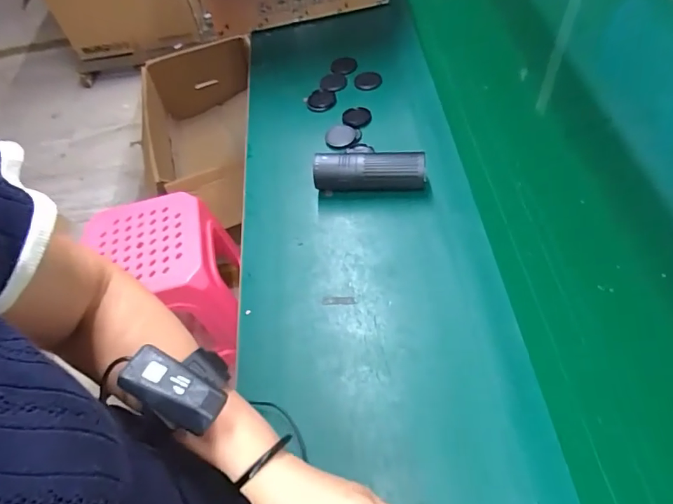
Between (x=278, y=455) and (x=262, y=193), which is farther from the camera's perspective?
(x=262, y=193)

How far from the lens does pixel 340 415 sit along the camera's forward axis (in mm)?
512

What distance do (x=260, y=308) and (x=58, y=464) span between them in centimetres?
43.9

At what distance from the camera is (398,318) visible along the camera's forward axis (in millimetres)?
573

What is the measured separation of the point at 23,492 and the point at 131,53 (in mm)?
2530

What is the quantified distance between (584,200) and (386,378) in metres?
0.394

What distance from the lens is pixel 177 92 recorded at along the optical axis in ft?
5.828

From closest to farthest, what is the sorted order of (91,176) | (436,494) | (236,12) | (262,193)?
(436,494) → (262,193) → (236,12) → (91,176)

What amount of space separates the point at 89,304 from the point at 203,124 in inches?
63.51

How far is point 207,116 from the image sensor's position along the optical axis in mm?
1807

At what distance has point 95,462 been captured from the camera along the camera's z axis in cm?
17.5

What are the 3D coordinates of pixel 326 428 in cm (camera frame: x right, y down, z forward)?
(-1.2, 19.8, 50.4)

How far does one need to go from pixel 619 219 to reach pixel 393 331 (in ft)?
1.156

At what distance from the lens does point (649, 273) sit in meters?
0.577

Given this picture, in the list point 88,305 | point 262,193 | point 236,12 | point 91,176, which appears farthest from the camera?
point 91,176

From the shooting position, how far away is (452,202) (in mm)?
674

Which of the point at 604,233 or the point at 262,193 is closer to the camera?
the point at 604,233

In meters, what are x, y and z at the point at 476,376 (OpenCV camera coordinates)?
(0.164, 0.146, 0.533)

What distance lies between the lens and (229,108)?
5.879 feet

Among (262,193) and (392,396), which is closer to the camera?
(392,396)

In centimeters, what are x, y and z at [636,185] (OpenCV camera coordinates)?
(42.7, -9.5, 65.3)

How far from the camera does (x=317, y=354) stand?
55.6cm

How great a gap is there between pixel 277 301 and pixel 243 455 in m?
0.289
